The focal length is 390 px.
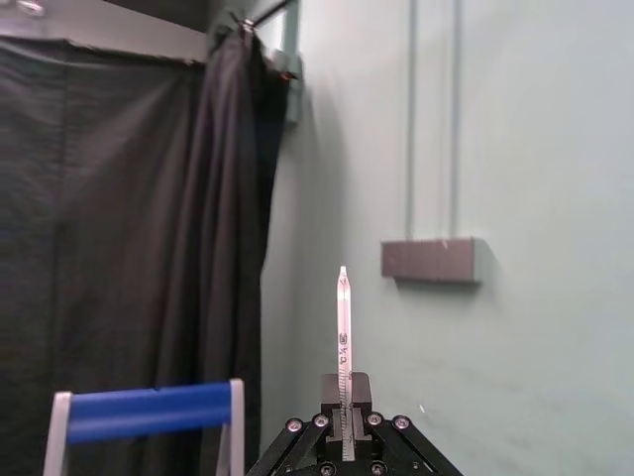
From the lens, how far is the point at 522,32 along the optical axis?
2.342 feet

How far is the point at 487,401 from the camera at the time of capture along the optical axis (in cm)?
73.1

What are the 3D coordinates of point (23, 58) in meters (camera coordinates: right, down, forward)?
(-0.950, -0.595, 1.236)

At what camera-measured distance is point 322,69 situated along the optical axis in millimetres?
1331

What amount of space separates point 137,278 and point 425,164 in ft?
3.120

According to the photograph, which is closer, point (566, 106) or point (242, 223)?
point (566, 106)

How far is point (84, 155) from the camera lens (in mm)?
1249

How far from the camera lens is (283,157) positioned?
5.101 ft

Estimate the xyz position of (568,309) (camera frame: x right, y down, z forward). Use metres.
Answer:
(0.397, 0.105, 0.622)

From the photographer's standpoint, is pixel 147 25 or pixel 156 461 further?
pixel 147 25

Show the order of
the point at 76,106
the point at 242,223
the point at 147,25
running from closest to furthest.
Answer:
the point at 242,223 → the point at 76,106 → the point at 147,25

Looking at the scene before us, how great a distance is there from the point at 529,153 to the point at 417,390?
55.1cm

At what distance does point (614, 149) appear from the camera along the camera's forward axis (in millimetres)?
580

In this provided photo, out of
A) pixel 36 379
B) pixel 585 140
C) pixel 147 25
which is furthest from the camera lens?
pixel 147 25

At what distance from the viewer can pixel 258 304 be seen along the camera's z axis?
3.580 ft

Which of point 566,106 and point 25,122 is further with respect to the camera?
point 25,122

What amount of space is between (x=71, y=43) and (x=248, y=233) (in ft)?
2.955

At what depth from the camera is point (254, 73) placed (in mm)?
1212

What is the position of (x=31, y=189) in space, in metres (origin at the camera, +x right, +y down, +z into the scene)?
(-0.906, -0.170, 1.208)

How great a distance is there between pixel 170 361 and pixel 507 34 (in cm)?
116.7

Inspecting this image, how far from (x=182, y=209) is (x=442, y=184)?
782 mm

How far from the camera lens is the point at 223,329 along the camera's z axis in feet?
3.423

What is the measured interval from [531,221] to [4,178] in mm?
1451
